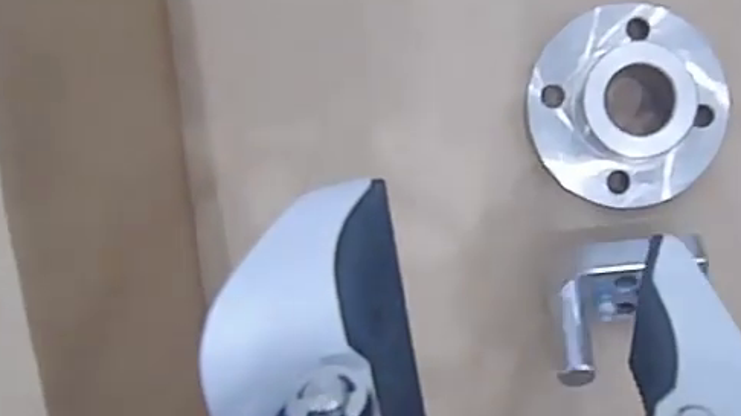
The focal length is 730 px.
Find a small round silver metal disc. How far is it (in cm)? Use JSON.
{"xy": [628, 89], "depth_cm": 20.0}
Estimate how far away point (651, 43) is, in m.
0.197
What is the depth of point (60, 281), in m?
0.147
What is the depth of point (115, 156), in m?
0.168
